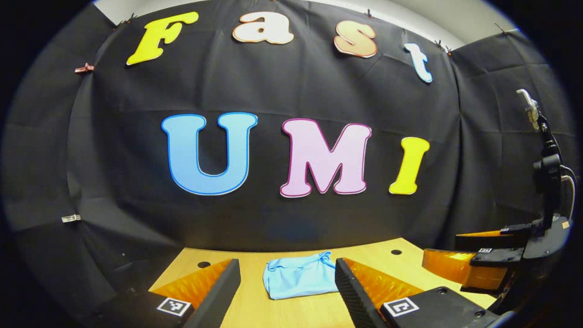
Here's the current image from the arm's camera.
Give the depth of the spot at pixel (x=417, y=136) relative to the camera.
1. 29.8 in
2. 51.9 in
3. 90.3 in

1. 29.8 in

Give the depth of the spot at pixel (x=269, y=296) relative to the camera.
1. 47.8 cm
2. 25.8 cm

1. 47.8 cm

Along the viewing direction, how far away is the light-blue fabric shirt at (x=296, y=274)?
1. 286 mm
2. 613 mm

2. 613 mm

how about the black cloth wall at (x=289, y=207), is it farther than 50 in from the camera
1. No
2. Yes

1. No

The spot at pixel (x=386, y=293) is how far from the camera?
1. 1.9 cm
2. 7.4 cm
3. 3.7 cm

2. 7.4 cm

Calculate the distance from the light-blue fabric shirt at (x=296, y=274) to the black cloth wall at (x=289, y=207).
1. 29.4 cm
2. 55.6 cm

1. 29.4 cm

